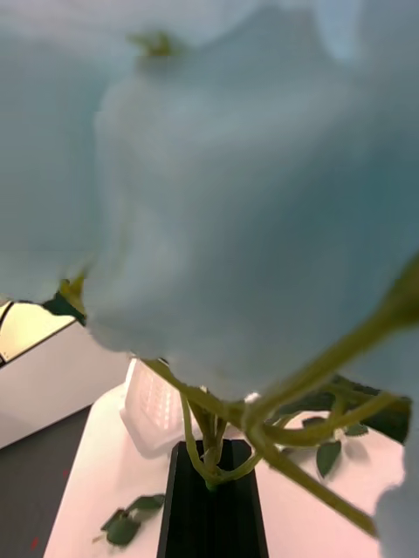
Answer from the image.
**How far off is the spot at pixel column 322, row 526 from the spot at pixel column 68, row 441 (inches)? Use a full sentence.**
The real-world distance between the spot at pixel column 68, row 441 and the spot at pixel column 322, row 526 is approximately 94.3 inches.

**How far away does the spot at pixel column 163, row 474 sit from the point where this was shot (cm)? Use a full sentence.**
The spot at pixel column 163, row 474 is at a depth of 56.7 centimetres.

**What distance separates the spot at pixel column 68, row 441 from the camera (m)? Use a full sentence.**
The spot at pixel column 68, row 441 is at a depth of 2.350 metres.

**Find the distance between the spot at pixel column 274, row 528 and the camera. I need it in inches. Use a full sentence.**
The depth of the spot at pixel column 274, row 528 is 15.9 inches.

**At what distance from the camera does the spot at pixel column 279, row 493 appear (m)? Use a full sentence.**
The camera sees the spot at pixel column 279, row 493 at a depth of 0.442 metres.

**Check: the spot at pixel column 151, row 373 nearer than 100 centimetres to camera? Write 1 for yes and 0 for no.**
1

